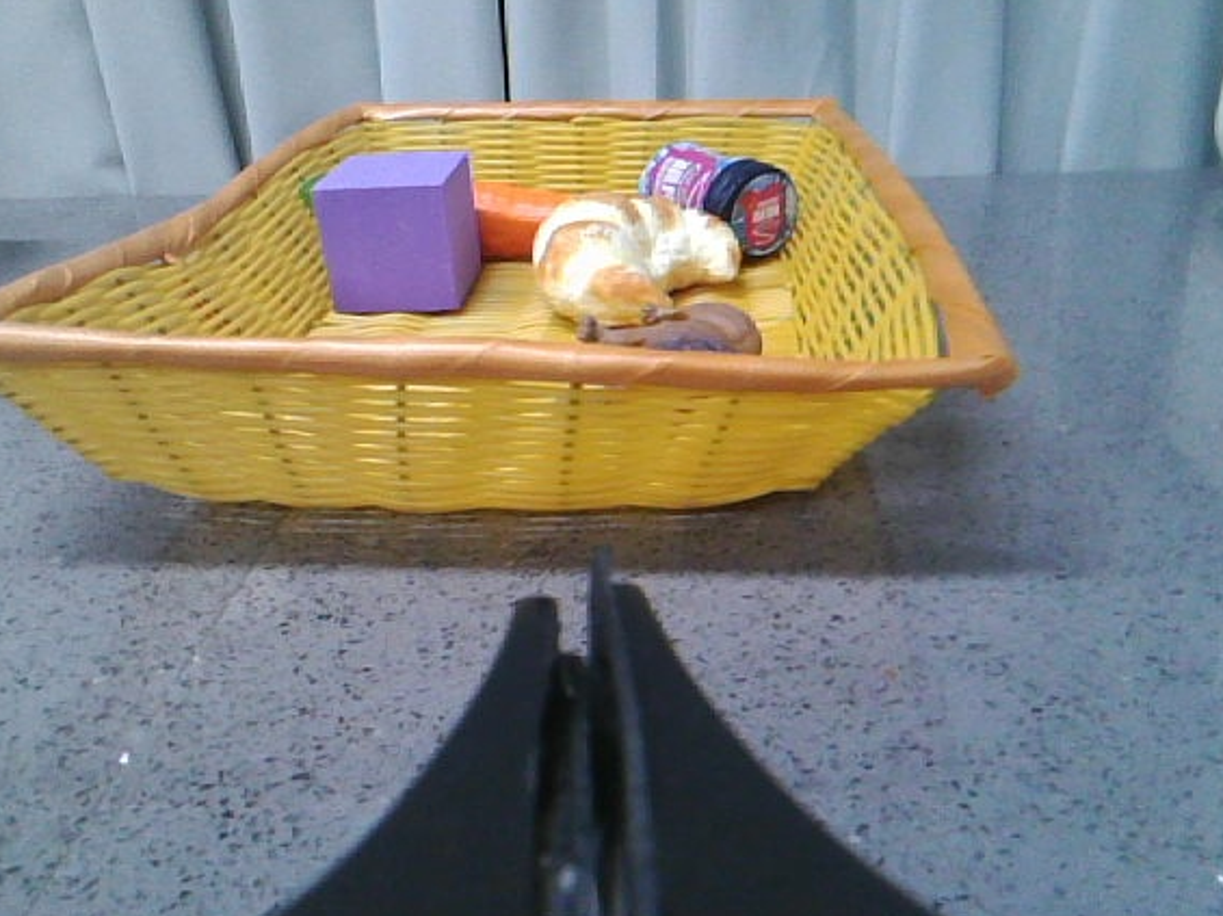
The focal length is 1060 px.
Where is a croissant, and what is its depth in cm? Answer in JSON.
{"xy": [609, 254], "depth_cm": 44.7}
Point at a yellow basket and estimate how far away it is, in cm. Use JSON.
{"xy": [187, 351], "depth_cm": 26.7}
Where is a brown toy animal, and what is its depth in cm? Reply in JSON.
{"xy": [706, 325], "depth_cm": 36.6}
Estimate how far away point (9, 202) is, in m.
0.775
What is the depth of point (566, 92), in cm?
73.7
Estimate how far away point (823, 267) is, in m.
0.453
